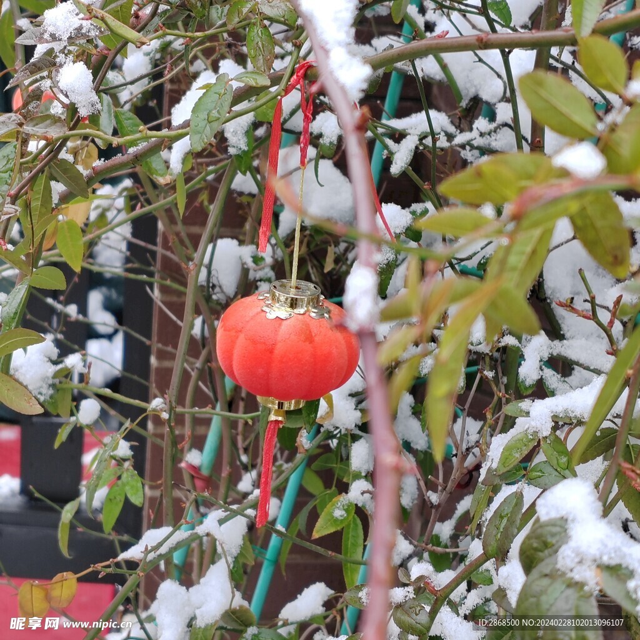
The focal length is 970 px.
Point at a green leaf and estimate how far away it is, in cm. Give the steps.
Position in the image: (451, 367)
Edges: (433, 455), (484, 284)
Apparent span = √((484 − 433)² + (455 − 284)²) = 178 px
Real span ≈ 4.7 cm
Distance = focal length × real span ÷ apparent span = 970 × 4.7 ÷ 178 = 25.6 cm
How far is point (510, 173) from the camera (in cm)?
26.9
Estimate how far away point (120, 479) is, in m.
0.56
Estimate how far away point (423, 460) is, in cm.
58.0
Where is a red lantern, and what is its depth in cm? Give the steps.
Position in the image: (285, 356)
Edges: (259, 525), (297, 282)
Apparent span = √((297 − 259)² + (525 − 282)²) = 246 px
Real span ≈ 10.1 cm
Distance = focal length × real span ÷ apparent span = 970 × 10.1 ÷ 246 = 39.8 cm
